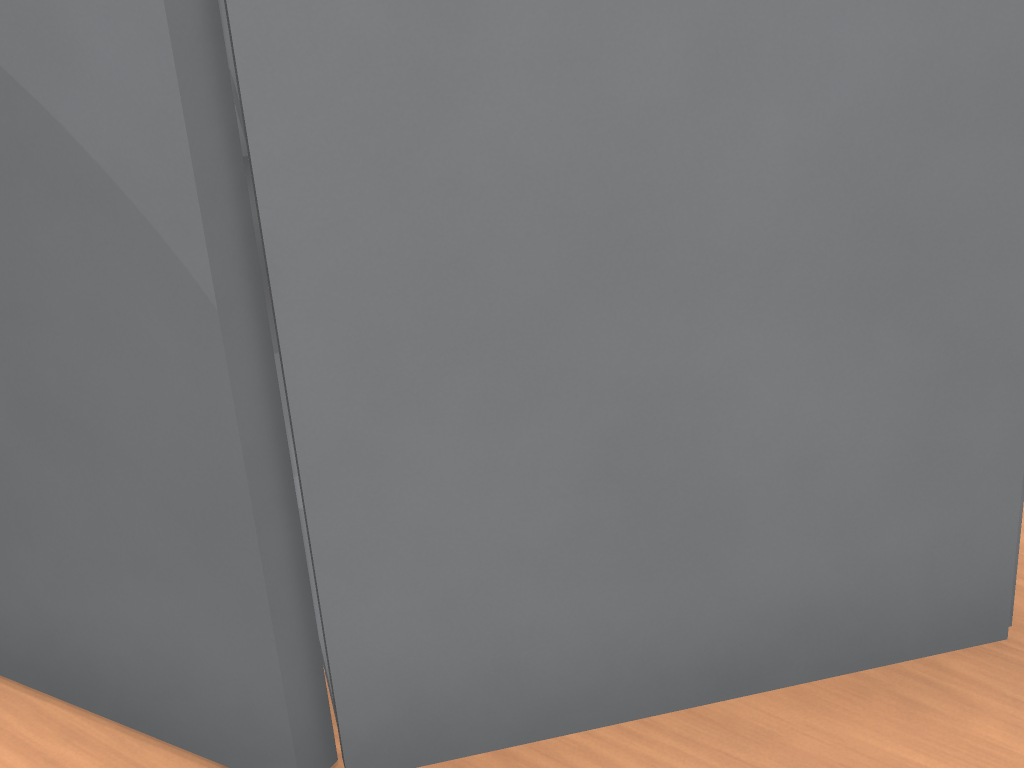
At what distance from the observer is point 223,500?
355mm

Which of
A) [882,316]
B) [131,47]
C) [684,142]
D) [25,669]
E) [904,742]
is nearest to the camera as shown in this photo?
[131,47]

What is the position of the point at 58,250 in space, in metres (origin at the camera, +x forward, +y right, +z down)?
(0.345, -0.093, -0.027)

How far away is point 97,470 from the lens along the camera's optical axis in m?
0.374

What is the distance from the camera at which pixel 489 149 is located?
13.04 inches

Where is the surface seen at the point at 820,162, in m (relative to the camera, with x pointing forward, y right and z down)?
(0.350, 0.064, -0.046)

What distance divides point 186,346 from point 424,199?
0.184 ft

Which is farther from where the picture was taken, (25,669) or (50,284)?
(25,669)

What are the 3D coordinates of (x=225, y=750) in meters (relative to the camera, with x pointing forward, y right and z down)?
(0.399, -0.068, 0.086)

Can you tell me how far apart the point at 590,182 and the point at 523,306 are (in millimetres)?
30

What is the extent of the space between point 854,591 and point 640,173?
0.127 metres

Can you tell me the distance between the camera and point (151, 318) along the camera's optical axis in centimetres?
34.0

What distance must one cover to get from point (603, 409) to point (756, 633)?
78 millimetres

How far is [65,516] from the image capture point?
15.29 inches

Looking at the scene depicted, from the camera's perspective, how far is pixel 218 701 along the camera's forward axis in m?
0.391

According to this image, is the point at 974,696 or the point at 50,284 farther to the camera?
the point at 974,696

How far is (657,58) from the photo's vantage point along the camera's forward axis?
0.330 m

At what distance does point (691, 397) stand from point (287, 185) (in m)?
0.102

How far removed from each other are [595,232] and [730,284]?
0.110ft

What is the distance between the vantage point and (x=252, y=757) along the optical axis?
1.293ft

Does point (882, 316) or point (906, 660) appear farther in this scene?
point (906, 660)

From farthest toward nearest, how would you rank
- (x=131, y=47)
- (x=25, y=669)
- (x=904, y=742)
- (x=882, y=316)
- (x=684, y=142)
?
1. (x=25, y=669)
2. (x=904, y=742)
3. (x=882, y=316)
4. (x=684, y=142)
5. (x=131, y=47)

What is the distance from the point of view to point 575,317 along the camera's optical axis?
0.354 meters
